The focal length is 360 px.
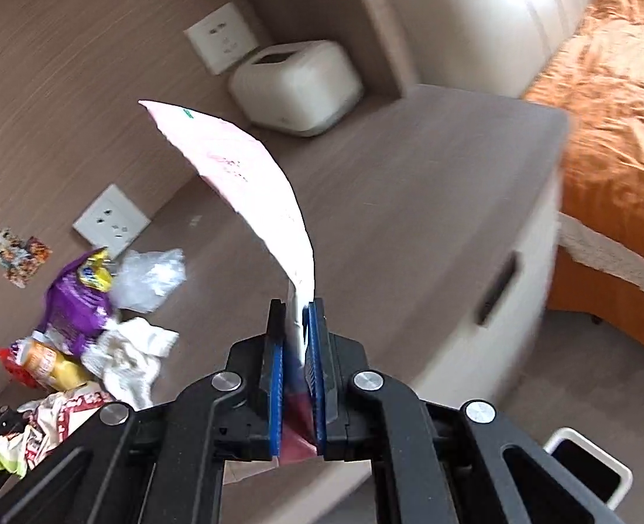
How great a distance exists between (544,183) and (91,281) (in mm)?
448

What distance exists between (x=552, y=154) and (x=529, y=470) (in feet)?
0.95

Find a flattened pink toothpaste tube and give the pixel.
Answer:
(252, 186)

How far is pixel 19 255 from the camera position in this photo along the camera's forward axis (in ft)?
1.25

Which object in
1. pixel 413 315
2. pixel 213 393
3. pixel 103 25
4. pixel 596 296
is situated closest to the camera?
pixel 213 393

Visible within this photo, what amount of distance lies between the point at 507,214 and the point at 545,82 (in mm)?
563

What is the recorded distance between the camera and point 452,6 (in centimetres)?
45.2

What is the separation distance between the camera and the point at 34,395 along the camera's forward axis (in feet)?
1.23

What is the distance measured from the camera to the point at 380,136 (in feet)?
1.22

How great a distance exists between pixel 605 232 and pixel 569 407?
0.51m

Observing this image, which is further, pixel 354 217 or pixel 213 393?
pixel 354 217

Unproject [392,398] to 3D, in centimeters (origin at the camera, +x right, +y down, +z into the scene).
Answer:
(1.6, 3.0, 7.4)

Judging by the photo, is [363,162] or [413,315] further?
[363,162]

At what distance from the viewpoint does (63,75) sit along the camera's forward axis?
0.33 meters

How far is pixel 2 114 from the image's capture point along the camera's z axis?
0.961 feet

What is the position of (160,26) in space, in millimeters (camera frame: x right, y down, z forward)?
(-218, -316, 376)

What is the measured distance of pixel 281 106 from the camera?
0.41 metres

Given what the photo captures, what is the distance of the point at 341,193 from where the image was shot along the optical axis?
0.35m
